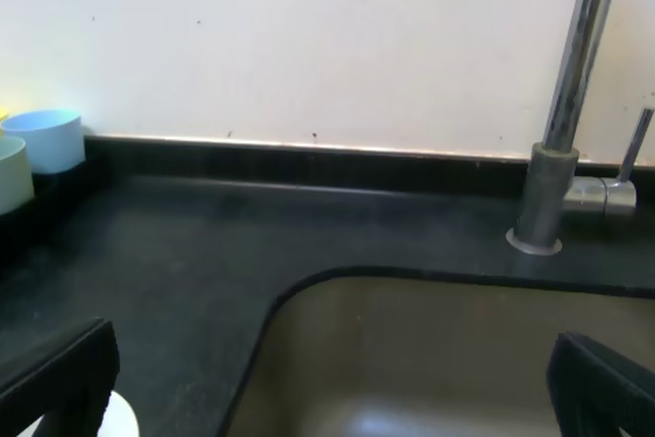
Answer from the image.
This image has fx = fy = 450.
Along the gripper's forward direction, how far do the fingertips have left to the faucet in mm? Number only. 256
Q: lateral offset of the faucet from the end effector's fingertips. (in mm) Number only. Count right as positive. 176
